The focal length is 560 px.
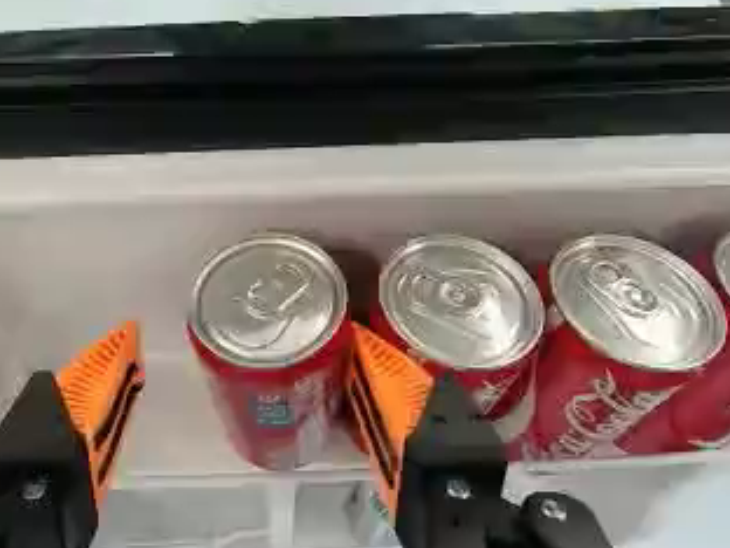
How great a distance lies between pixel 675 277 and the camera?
0.219m

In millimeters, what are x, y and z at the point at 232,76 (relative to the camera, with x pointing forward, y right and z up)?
(161, -39, 59)

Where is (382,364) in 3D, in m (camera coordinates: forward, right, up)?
(0.173, 0.004, -0.027)

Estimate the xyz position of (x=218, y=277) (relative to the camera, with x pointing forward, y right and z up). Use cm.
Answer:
(18.4, -4.9, -0.1)

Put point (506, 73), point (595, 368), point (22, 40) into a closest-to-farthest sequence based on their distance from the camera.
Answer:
point (22, 40)
point (506, 73)
point (595, 368)

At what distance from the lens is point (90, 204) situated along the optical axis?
16.7cm

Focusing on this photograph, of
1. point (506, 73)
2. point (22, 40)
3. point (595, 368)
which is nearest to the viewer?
point (22, 40)

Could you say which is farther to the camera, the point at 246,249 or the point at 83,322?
the point at 83,322

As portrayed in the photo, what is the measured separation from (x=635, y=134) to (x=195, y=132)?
14.6 centimetres

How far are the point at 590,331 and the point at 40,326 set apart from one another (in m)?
0.214

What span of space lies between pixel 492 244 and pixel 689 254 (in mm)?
81

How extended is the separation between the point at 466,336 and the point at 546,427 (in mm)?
69

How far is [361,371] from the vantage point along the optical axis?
0.184 m

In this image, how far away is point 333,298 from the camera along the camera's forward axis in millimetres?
188

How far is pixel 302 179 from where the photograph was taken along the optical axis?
18.2 cm

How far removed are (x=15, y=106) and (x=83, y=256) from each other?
6.9 cm

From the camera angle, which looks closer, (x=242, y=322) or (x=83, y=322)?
(x=242, y=322)

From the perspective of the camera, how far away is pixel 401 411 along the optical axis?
0.155m

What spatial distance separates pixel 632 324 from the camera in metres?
0.207

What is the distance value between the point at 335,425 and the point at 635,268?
125 mm

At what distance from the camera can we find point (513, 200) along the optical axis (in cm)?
21.5

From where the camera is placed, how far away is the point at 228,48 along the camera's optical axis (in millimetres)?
160

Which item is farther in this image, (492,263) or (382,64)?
(492,263)
